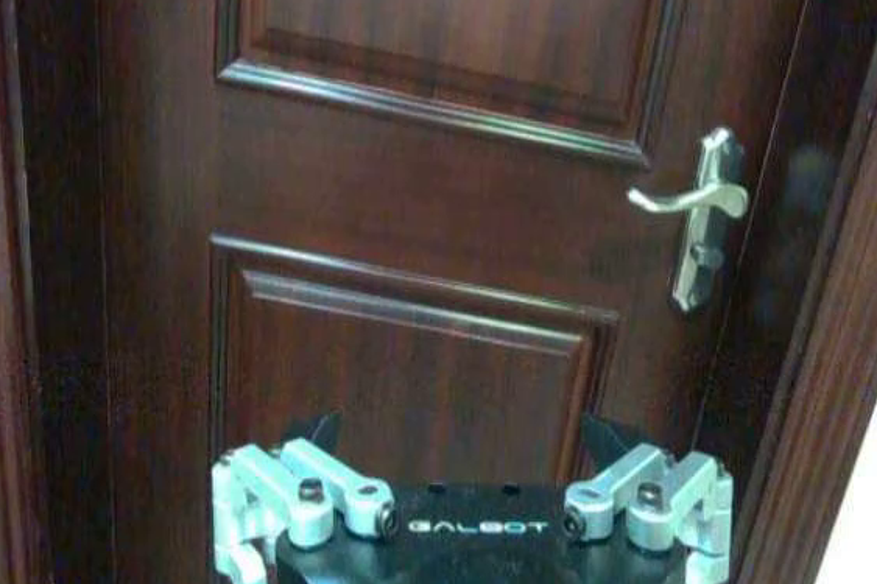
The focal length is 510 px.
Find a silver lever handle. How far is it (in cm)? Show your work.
Pixel: (726, 197)
Opposite edges: (628, 193), (748, 202)
Size in the image = √((748 - 628)² + (202 - 193)²) = 120 px
True size ≈ 11.8 cm
Distance = focal length · true size / size in the image = 510 · 11.8 / 120 = 50.1 cm
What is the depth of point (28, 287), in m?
0.441
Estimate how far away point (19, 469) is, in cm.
46.9
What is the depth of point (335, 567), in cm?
14.0
